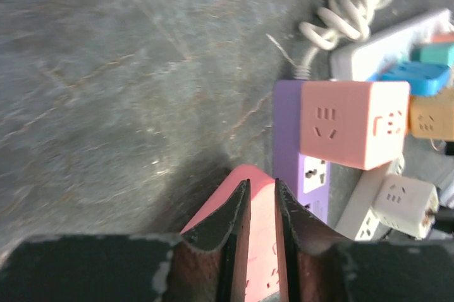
> Sliding the beige cube located at [437, 112] straight sideways out of the frame, which way is the shorter trip, right or left?
Right
> Is the plug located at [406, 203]'s pixel x-coordinate greater than half the image width?
Yes
> In the camera image, which side of the plug, left or right, is the one farther from the gripper?
Right
> Taking the top-left corner as the origin, which would have the maximum y pixel coordinate, the plug or the beige cube located at [437, 112]?
The plug
